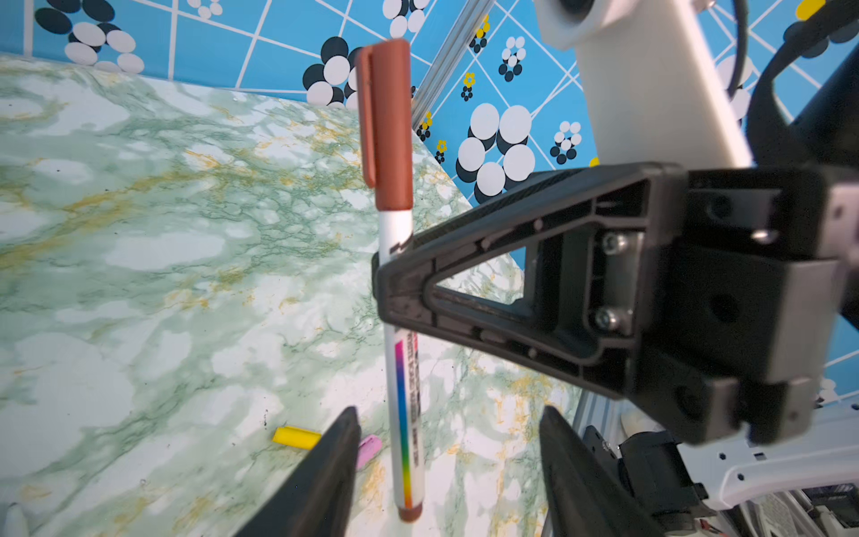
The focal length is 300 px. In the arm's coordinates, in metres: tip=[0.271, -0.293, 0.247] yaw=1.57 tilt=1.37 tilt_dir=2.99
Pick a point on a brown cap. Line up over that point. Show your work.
Brown cap: pixel (386, 58)
Where the gripper would land: (425, 434)
Offset right in the picture ≈ -0.061 m
Offset up in the picture ≈ 0.049 m
Picture right, in the arm's axes = (cos(yaw), sin(yaw)) = (cos(1.57), sin(1.57)) = (0.001, 1.000)
Picture up, in the arm's axes = (-sin(yaw), cos(yaw)) = (-1.000, 0.001)
Move = offset right × picture right + offset up × picture up = -0.061 × (0.001, 1.000) + 0.049 × (-1.000, 0.001) = (-0.049, -0.061) m
New position = tip + move = (0.271, -0.293) + (-0.049, -0.061) = (0.222, -0.354) m
Length of the move = √((-0.049)² + (-0.061)²) = 0.078 m
Lined up before moving (within 0.02 m)? 0.078 ≥ 0.02, so no
